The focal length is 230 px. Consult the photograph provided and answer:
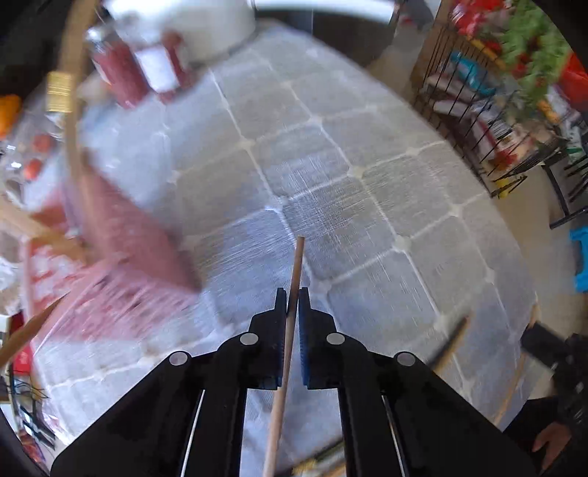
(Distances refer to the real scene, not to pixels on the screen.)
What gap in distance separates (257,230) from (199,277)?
0.057m

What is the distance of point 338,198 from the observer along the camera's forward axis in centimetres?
17.8

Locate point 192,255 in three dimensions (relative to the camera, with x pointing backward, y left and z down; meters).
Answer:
(-0.162, 0.078, 0.012)

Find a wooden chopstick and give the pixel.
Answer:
[290, 316]

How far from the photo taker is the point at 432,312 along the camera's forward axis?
0.478ft

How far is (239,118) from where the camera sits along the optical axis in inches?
8.19

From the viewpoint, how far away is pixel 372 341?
0.464 feet

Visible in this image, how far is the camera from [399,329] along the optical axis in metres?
0.143

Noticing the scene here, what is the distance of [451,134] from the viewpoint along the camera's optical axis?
14.18 inches

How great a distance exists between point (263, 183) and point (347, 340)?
142 millimetres

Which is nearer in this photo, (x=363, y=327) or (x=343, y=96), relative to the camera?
(x=363, y=327)

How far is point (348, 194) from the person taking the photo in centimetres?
17.9

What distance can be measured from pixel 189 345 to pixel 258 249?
90 mm

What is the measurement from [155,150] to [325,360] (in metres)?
0.246

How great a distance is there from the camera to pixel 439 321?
14.2 centimetres

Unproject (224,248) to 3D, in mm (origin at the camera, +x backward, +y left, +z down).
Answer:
(-164, 52, 6)

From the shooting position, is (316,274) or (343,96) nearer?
(316,274)
